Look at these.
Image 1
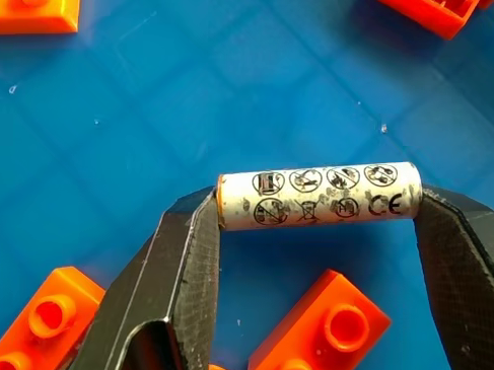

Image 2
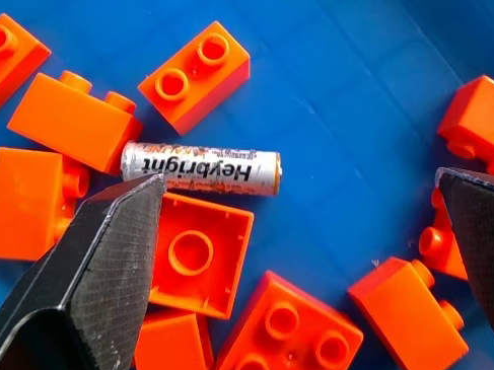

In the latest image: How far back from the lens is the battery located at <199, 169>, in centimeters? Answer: The depth of the battery located at <199, 169> is 11.4 cm.
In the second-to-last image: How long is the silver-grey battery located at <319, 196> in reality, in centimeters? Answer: The true length of the silver-grey battery located at <319, 196>, not its pixel size, is 4.9 cm.
